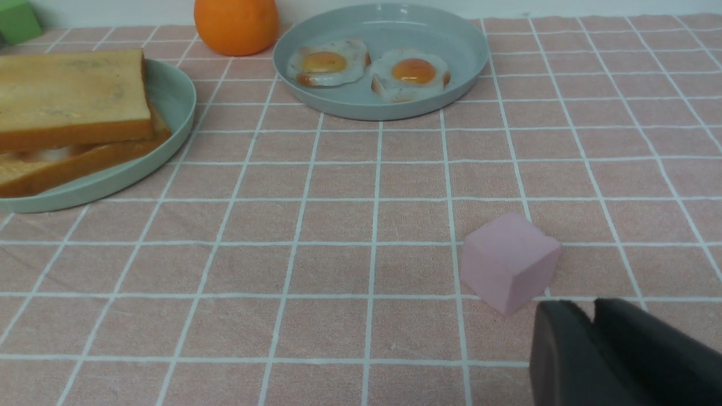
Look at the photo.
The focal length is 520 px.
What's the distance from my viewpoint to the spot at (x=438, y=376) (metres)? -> Approx. 0.253 m
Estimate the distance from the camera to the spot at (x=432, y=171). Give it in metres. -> Approx. 0.372 m
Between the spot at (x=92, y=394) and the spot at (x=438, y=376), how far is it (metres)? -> Approx. 0.168 m
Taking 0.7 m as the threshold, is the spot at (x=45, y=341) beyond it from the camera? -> No
